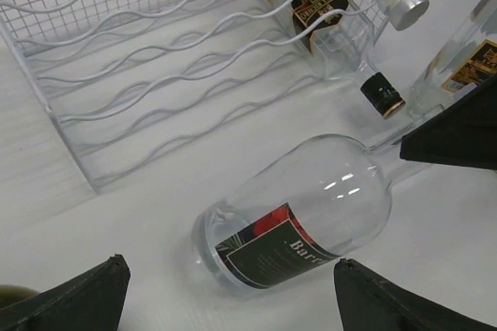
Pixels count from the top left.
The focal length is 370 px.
Q1. Quick check: fingertips to the rack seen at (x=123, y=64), along the approach axis, how far? Roughly is fine.
A1. Still 35 centimeters.

Q2. Quick check: fingertips to the bottle seen at (x=337, y=47), along the approach axis, how far? Roughly is fine.
A2. Still 38 centimeters.

Q3. Quick check: fingertips to the dark cap, along the approach axis, how far? Roughly is fine.
A3. Still 29 centimeters.

Q4. How much do the fingers need to go left or right to get in line with the rack? Roughly is fine.
A4. From here, 14 centimeters left.

Q5. Which direction, left or right, aligns the end effector with the dark cap?
A5. That's right.

Q6. Quick one: lateral offset from the jaws to the bottle seen at (x=337, y=47)? Roughly is fine.
A6. Close to 12 centimeters right.

